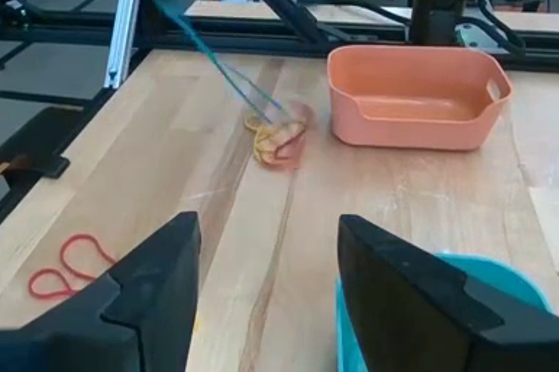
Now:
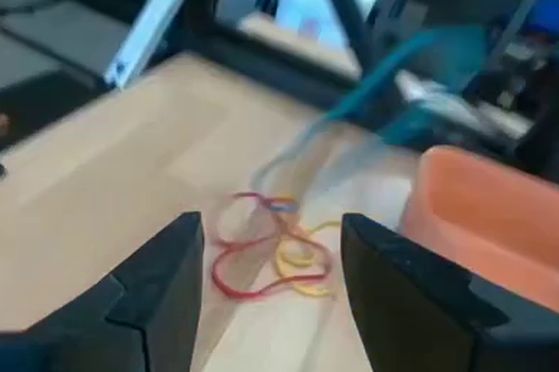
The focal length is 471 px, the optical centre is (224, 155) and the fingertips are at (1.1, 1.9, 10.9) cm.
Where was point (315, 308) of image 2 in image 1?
[284, 179]
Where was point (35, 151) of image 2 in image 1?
[81, 144]
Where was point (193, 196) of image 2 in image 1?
[194, 136]
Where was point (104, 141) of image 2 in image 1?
[123, 123]
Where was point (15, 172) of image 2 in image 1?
[74, 161]
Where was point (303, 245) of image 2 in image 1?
[271, 140]
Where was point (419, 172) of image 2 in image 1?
[329, 70]
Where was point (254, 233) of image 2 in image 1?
[238, 144]
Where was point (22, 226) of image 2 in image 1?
[94, 185]
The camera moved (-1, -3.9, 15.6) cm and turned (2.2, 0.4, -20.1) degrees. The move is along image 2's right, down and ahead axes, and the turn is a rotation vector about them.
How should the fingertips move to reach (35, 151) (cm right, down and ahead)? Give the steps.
Match in image 1: (81, 144)
Lens distortion: small
Corrected for the turn = (81, 144) rotated by (-2.2, -0.4, 20.1) degrees = (87, 113)
Disparity in x = 87 − 35 = 52 px
Pixels from centre = 87 − 224 = -137 px
Depth = (focal length × move right − pixels from centre × move ahead) ÷ disparity = (471 × (-1) − (-137) × 15.6) ÷ 52 = (-471 − (-2137.2)) ÷ 52 = 1666.2 ÷ 52 = 32.0 cm
Right of the camera = (x − centre x) × depth ÷ focal length = (35 − 224) × 32.0 ÷ 471 = -12.8 cm
Down from the camera = (y − centre y) × depth ÷ focal length = (151 − 155) × 32.0 ÷ 471 = -0.3 cm
Offset = (right, down, depth) − fingertips = (-12.8, -0.3, 32.0) − (1.1, 1.9, 10.9) = (-13.9, -2.2, 21.1) cm
Would the fingertips close on that exact spot? no
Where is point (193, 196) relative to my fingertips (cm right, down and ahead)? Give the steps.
Match in image 1: (194, 136)
Lens distortion: small
Corrected for the turn = (194, 136) rotated by (-2.2, -0.4, 20.1) degrees = (196, 144)
Disparity in y = 144 − 196 = -52 px
Pixels from centre = 144 − 155 = -11 px
Depth = (focal length × move down − pixels from centre × move ahead) ÷ disparity = (471 × (-3.9) − (-11) × 15.6) ÷ (-52) = (-1836.9 − (-171.6)) ÷ (-52) = -1665.3 ÷ (-52) = 32.0 cm
Right of the camera = (x − centre x) × depth ÷ focal length = (193 − 224) × 32.0 ÷ 471 = -2.1 cm
Down from the camera = (y − centre y) × depth ÷ focal length = (196 − 155) × 32.0 ÷ 471 = 2.8 cm
Offset = (right, down, depth) − fingertips = (-2.1, 2.8, 32.0) − (1.1, 1.9, 10.9) = (-3.2, 0.9, 21.1) cm
Would the fingertips close on that exact spot? no
